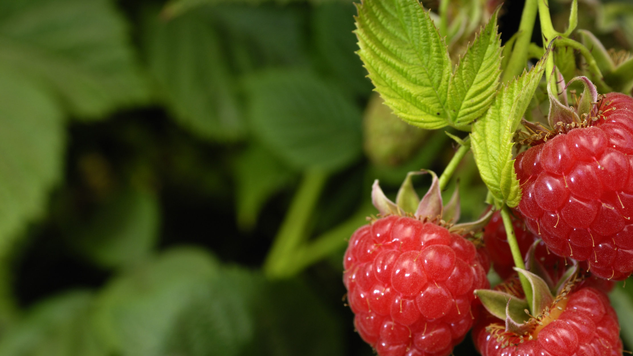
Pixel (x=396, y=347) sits 94 mm from the camera.
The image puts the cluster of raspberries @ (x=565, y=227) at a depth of 84 mm.
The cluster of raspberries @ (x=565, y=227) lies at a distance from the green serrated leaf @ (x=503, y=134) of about 13 mm.
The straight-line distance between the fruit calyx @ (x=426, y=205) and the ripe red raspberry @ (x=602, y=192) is 22 mm.
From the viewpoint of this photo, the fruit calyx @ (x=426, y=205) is 94 mm away.
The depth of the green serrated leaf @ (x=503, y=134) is 80 mm.
